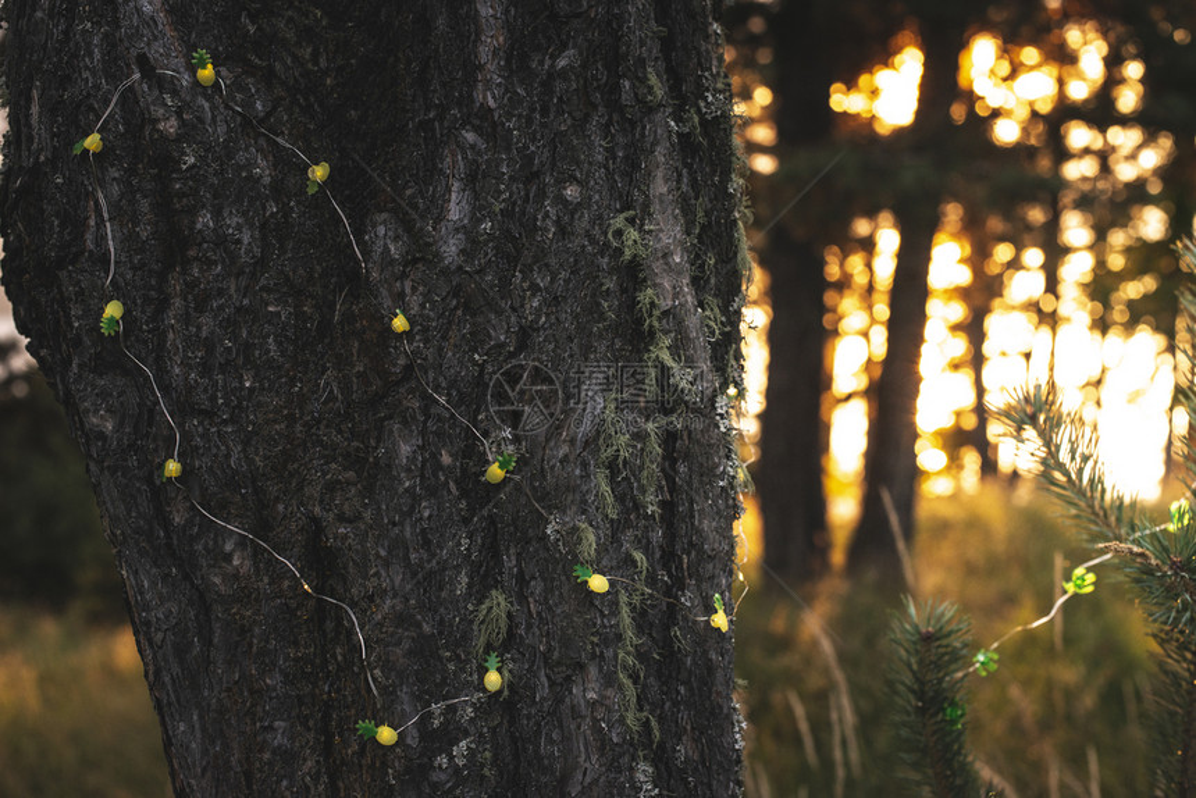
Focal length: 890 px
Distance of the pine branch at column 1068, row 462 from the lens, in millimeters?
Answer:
Around 612 mm.
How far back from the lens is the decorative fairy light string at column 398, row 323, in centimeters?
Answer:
Around 52.2 cm.
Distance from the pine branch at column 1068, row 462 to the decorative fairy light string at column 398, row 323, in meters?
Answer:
Around 0.458 m.
